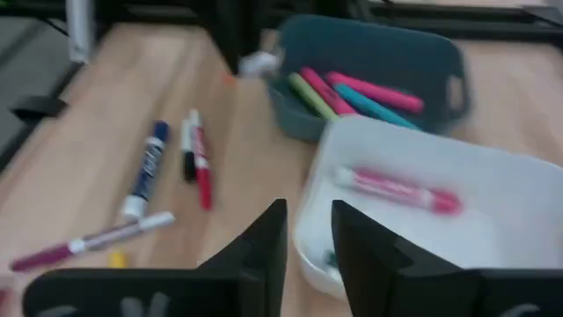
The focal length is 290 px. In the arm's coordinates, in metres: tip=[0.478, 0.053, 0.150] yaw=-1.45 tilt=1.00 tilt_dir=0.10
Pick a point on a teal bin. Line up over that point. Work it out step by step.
Teal bin: at (370, 44)
Going straight down, the gripper lands at: (289, 297)
Error right in the picture: about 0.099 m
Error up in the picture: about 0.272 m
Picture right, in the arm's axes = (cos(yaw), sin(yaw)) = (cos(-1.45), sin(-1.45)) = (0.121, -0.993)
Picture up, in the arm's axes = (-sin(yaw), cos(yaw)) = (0.993, 0.121)
Move = error right * picture right + error up * picture up = 0.099 * (0.121, -0.993) + 0.272 * (0.993, 0.121) = (0.282, -0.065) m
Goal = tip + move = (0.478, 0.053) + (0.282, -0.065) = (0.760, -0.012) m
Distance to move = sqrt(0.282^2 + (-0.065)^2) = 0.289 m
Lined up already (within 0.02 m)? 0.289 >= 0.02, so no
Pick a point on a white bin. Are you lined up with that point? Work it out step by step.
White bin: at (493, 194)
Going straight down, the gripper lands at: (289, 297)
Error right in the picture: about 0.188 m
Error up in the picture: about 0.082 m
Picture right, in the arm's axes = (cos(yaw), sin(yaw)) = (cos(-1.45), sin(-1.45)) = (0.121, -0.993)
Picture up, in the arm's axes = (-sin(yaw), cos(yaw)) = (0.993, 0.121)
Move = error right * picture right + error up * picture up = 0.188 * (0.121, -0.993) + 0.082 * (0.993, 0.121) = (0.104, -0.177) m
Goal = tip + move = (0.478, 0.053) + (0.104, -0.177) = (0.582, -0.124) m
Distance to move = sqrt(0.104^2 + (-0.177)^2) = 0.205 m
Lined up (within 0.02 m)? 0.205 >= 0.02, so no
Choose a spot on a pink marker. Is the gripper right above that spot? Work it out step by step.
Pink marker: at (396, 190)
Going straight down, the gripper lands at: (289, 297)
Error right in the picture: about 0.102 m
Error up in the picture: about 0.090 m
Picture right, in the arm's axes = (cos(yaw), sin(yaw)) = (cos(-1.45), sin(-1.45)) = (0.121, -0.993)
Picture up, in the arm's axes = (-sin(yaw), cos(yaw)) = (0.993, 0.121)
Move = error right * picture right + error up * picture up = 0.102 * (0.121, -0.993) + 0.090 * (0.993, 0.121) = (0.102, -0.090) m
Goal = tip + move = (0.478, 0.053) + (0.102, -0.090) = (0.580, -0.037) m
Distance to move = sqrt(0.102^2 + (-0.090)^2) = 0.136 m
Lined up (within 0.02 m)? 0.136 >= 0.02, so no
